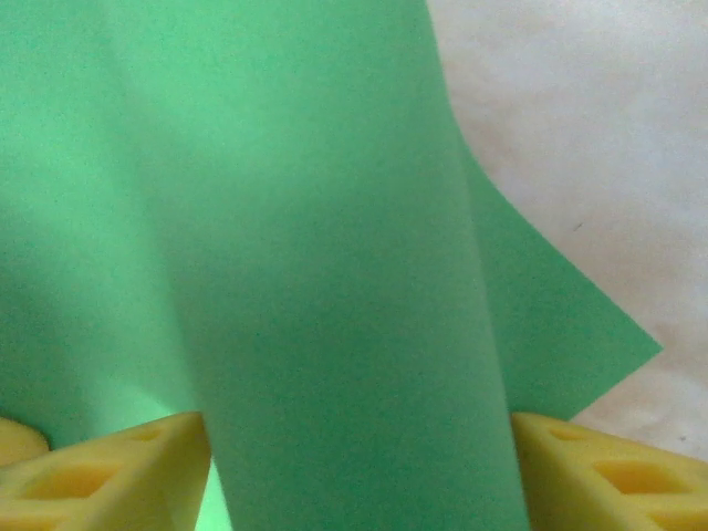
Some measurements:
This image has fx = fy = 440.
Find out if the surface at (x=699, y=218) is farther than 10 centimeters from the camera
No.

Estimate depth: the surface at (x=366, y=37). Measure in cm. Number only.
7.6

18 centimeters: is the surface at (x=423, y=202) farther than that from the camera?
No.

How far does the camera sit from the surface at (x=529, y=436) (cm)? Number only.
8.1

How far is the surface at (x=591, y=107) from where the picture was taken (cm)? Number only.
7.6

